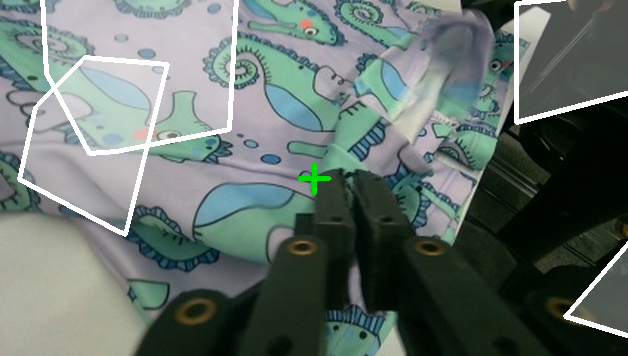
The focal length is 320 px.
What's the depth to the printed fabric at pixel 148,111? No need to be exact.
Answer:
About 6 in.
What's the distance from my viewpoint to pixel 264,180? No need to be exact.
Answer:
Around 5 in.
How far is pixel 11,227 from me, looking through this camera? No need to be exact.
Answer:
5 in, roughly.
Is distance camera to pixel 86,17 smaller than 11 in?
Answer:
Yes
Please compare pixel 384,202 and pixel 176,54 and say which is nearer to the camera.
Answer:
Closer: pixel 384,202
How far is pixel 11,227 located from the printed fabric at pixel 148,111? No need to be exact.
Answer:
approx 3 in
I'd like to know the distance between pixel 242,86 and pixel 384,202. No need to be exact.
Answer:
I get 5 in.
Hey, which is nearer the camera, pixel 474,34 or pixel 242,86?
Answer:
pixel 242,86
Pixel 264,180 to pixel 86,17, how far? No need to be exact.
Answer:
I'd say 5 in.
